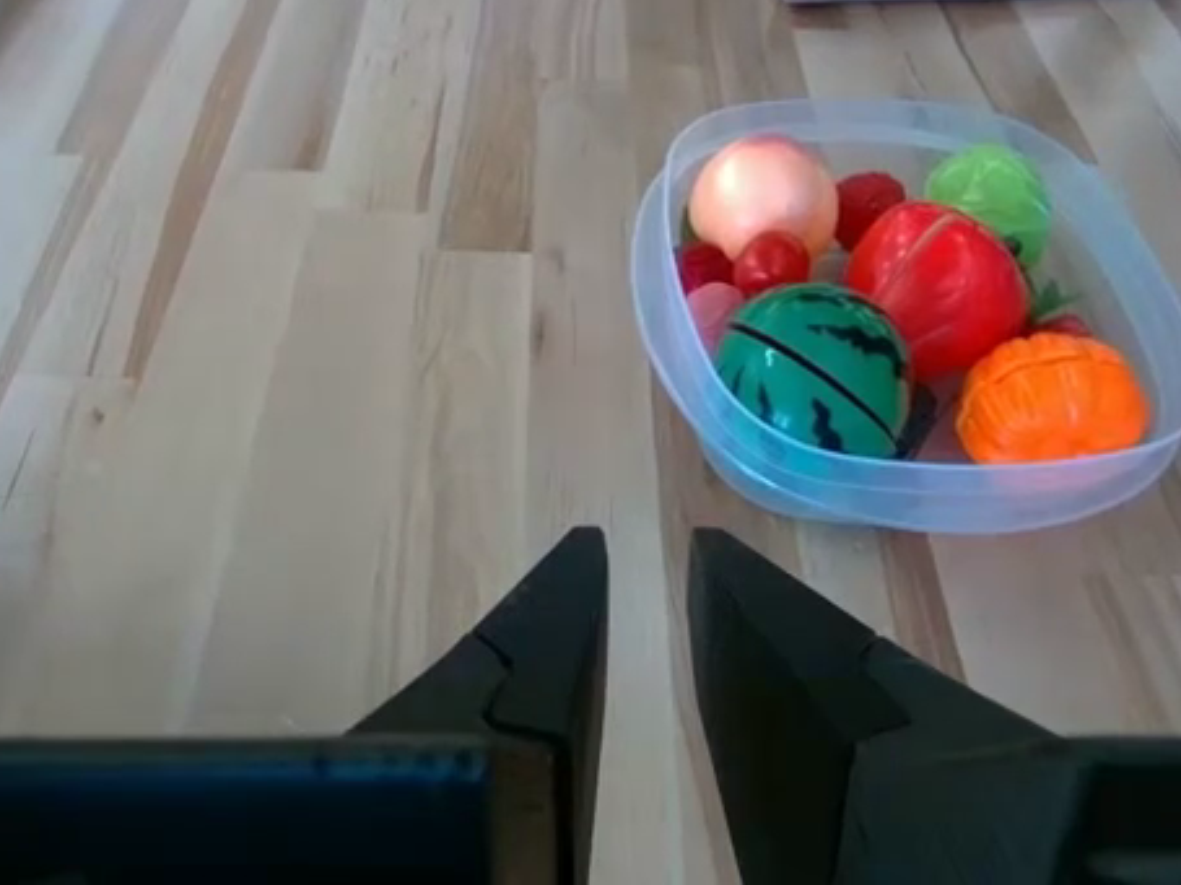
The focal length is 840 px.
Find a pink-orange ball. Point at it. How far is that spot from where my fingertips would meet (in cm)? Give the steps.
Where the fingertips would meet: pixel (663, 572), depth ≈ 11.0 cm
Pink-orange ball: pixel (767, 188), depth ≈ 28.7 cm
Ahead = object depth − fingertip depth = 28.7 − 11.0 = 17.7 cm
Right of the fingertips ≈ 5.2 cm
Down from the fingertips ≈ -10.0 cm
Distance = √(ahead² + right² + down²) = √(17.7² + 5.2² + (-10.0)²) = 21.0 cm
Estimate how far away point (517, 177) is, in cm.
35.9
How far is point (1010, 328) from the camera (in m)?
0.260
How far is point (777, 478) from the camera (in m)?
0.256
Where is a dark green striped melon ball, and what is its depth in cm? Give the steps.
Position in the image: (813, 354)
Opposite edges: (725, 337), (907, 389)
Span in the image = √((907 − 725)² + (389 − 337)²) = 189 px
Real span ≈ 5.6 cm
Distance = focal length × real span ÷ span in the image = 840 × 5.6 ÷ 189 = 24.9 cm
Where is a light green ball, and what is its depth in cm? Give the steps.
Position in the image: (985, 182)
Opposite edges: (948, 158), (1050, 230)
Span in the image = √((1050 − 948)² + (230 − 158)²) = 125 px
Real span ≈ 4.4 cm
Distance = focal length × real span ÷ span in the image = 840 × 4.4 ÷ 125 = 29.6 cm
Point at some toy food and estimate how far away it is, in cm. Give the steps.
Position in the image: (1055, 406)
Opposite edges: (1045, 333), (1055, 457)
Span in the image = √((1055 − 1045)² + (457 − 333)²) = 124 px
Real span ≈ 3.7 cm
Distance = focal length × real span ÷ span in the image = 840 × 3.7 ÷ 124 = 25.1 cm
